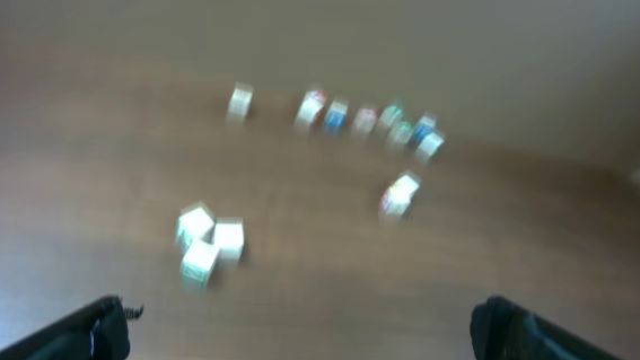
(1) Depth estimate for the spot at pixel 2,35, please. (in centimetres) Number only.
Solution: 56.2
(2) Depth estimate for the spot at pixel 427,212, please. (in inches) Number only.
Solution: 23.4
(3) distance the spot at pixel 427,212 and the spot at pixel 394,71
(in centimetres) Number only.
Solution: 28.4
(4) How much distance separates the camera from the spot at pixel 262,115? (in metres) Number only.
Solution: 0.633
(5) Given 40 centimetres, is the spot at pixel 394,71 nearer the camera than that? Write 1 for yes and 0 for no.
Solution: 0
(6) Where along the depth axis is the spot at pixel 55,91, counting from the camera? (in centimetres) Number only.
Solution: 51.3
